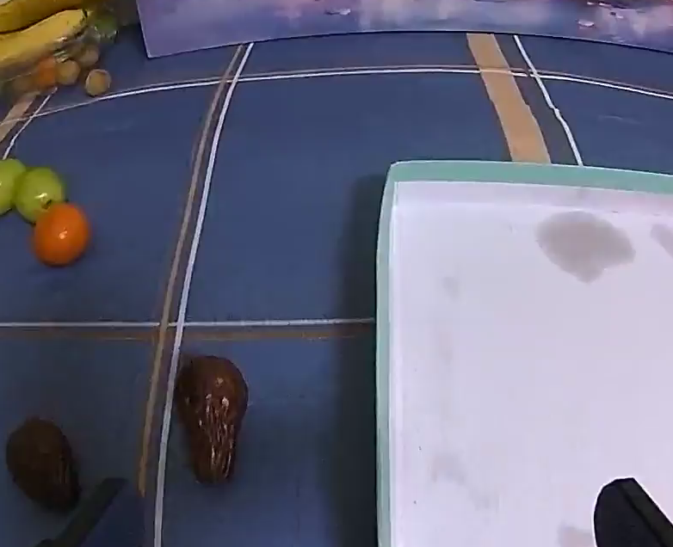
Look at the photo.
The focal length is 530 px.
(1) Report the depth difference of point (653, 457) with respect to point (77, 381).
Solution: -0.054 m.
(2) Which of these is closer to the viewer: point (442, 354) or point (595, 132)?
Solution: Point (442, 354).
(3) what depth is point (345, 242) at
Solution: 0.295 m.
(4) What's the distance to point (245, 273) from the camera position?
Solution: 0.288 m.
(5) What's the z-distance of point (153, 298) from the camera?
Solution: 0.285 m.
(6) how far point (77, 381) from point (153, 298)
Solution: 0.063 m.
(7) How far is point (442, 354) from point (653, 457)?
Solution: 0.115 m.
